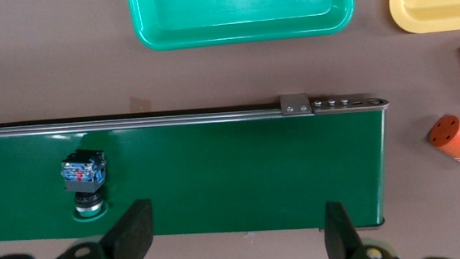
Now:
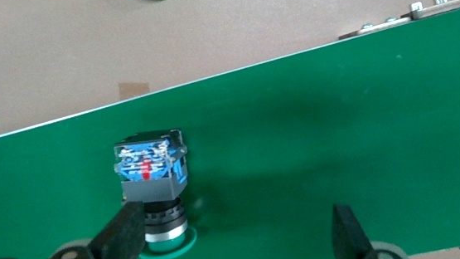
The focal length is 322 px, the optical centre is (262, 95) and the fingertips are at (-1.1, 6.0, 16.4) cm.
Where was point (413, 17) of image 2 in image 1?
[313, 112]
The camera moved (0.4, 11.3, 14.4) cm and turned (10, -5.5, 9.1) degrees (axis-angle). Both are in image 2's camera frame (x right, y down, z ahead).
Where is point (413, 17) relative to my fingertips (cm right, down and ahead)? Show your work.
Same point in image 1: (313, 112)
Lens distortion: small
Without the rotation = (313, 112) rotated by (-10, 5.5, -9.1) degrees = (354, 159)
Parallax in y = 159 - 17 = 142 px
Pixels from centre = 159 - 95 = 64 px
Depth = (focal length × move down - pixels from centre × move ahead) / parallax = (322 × 11.3 - 64 × 14.4) / 142 = (3638.6 - 921.6) / 142 = 2717 / 142 = 19.1 cm
Right of the camera = (x - centre x) × depth / focal length = (413 - 262) × 19.1 / 322 = 9.0 cm
Down from the camera = (y - centre y) × depth / focal length = (17 - 95) × 19.1 / 322 = -4.6 cm
From the fingertips = (right, down, depth) - fingertips = (9.0, -4.6, 19.1) - (-1.1, 6.0, 16.4) = (10.1, -10.6, 2.7) cm
Between the fingers? no
